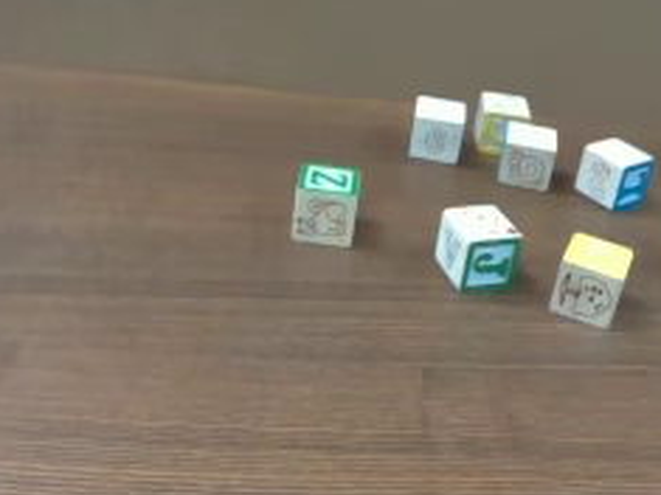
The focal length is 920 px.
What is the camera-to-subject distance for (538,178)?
53.0 centimetres

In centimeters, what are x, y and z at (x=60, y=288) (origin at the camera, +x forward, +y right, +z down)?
(41.3, -11.6, 1.7)

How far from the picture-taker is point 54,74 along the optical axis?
0.603m

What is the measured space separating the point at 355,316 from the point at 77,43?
1.004 ft

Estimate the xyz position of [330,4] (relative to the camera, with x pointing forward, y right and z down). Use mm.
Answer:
(590, 1, -158)

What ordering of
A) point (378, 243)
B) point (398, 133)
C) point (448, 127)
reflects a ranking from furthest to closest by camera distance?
point (398, 133), point (448, 127), point (378, 243)

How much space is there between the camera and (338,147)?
0.555m

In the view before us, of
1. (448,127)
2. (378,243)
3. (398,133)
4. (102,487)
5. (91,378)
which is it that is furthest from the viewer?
(398,133)

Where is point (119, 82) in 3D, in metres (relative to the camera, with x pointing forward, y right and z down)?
(0.601, -0.134, -0.107)

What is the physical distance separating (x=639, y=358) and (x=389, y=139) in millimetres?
229

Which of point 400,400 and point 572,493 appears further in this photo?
point 400,400

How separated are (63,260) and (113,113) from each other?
15.5cm

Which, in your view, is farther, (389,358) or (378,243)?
(378,243)

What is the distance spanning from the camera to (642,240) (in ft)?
1.639

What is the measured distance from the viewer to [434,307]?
42.6cm

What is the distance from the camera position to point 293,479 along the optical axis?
0.332m

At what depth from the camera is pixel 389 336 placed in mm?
405

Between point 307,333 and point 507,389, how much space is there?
0.089 m

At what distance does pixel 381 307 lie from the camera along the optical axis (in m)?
0.422

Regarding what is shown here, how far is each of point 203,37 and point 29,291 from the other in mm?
253

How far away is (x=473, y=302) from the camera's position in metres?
0.434

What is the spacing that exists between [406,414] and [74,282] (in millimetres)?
161

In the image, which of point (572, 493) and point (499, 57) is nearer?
point (572, 493)
